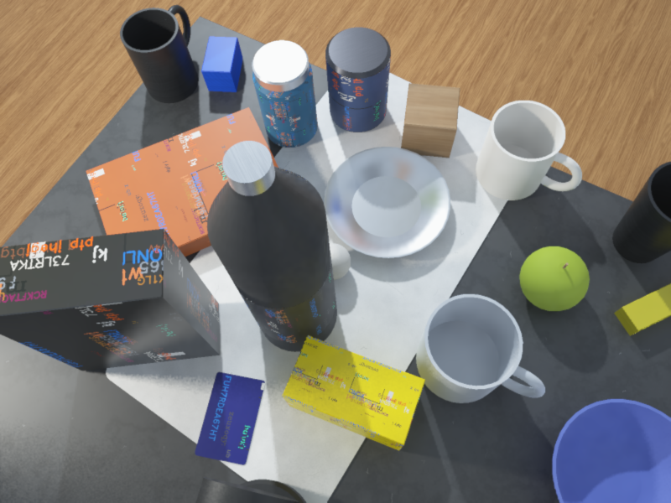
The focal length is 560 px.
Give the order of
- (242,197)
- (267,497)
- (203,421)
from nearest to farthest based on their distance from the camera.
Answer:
1. (242,197)
2. (267,497)
3. (203,421)

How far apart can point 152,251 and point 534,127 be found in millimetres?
455

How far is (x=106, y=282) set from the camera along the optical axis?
43.8cm

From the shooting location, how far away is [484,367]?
0.591 meters

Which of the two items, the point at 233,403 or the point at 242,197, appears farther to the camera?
the point at 233,403

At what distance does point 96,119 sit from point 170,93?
45.56 inches

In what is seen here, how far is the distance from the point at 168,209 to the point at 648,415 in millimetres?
546

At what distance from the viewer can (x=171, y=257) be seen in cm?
46.7

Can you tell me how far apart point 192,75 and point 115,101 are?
3.845ft

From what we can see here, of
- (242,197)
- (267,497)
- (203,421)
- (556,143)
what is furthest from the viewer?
(556,143)

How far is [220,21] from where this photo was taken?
188.5 cm

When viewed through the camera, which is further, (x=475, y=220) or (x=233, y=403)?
(x=475, y=220)

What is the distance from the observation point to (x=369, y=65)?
622 mm

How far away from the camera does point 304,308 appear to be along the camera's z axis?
483mm

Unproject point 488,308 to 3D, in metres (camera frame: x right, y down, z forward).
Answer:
(0.151, 0.057, 0.553)

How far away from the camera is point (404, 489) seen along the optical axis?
1.815ft

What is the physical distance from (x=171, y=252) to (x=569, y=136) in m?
1.484

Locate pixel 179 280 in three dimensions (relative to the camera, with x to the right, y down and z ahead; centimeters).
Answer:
(-13.4, 2.5, 48.5)

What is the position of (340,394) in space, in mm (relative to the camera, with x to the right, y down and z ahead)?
(4, 133, 523)

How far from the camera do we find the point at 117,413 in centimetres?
59.2

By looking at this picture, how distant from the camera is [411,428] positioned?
57.5cm

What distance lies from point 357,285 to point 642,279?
319 millimetres
